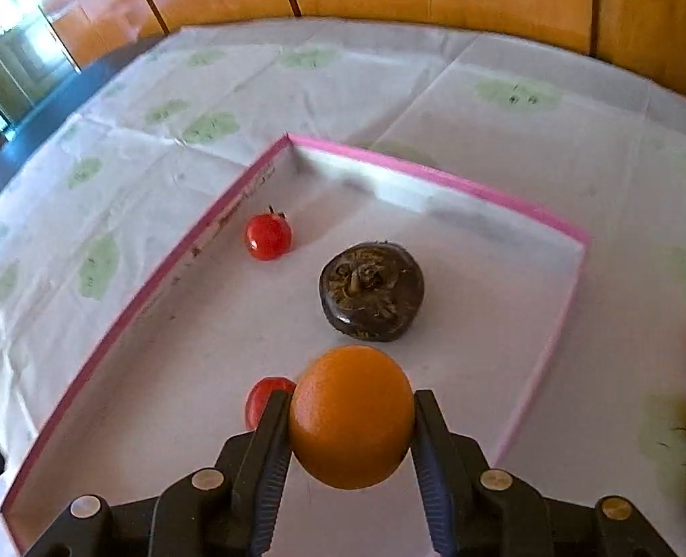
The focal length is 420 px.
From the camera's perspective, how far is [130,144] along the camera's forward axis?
0.382 meters

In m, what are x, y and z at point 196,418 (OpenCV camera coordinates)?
(-0.073, 0.069, 0.189)

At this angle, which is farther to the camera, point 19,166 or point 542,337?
point 19,166

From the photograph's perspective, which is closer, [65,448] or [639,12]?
[65,448]

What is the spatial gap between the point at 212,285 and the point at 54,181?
35.8cm

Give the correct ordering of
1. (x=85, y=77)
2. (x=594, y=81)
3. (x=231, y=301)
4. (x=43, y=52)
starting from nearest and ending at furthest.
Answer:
(x=231, y=301), (x=594, y=81), (x=85, y=77), (x=43, y=52)

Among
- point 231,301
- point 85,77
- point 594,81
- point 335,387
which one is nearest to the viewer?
point 335,387

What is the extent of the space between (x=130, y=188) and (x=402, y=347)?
28.5 centimetres

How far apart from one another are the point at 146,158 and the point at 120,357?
0.737 feet

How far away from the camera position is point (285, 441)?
9.7cm

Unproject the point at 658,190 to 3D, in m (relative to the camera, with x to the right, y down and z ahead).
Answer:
(0.196, -0.057, 0.198)

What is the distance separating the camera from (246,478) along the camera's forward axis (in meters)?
0.076

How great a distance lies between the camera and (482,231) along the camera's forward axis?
206mm

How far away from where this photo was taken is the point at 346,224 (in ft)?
0.760

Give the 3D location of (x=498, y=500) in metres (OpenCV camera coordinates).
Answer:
(0.030, 0.043, 0.068)

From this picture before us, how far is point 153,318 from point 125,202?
0.522 feet

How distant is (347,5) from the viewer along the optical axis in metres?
0.416

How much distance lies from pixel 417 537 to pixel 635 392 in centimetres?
11.6

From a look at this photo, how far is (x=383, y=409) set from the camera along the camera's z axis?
9.5 cm

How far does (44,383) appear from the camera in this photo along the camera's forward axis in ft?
0.763

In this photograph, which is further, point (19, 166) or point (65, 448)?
point (19, 166)

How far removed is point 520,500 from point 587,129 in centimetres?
26.1

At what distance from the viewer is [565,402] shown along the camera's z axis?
0.513 feet
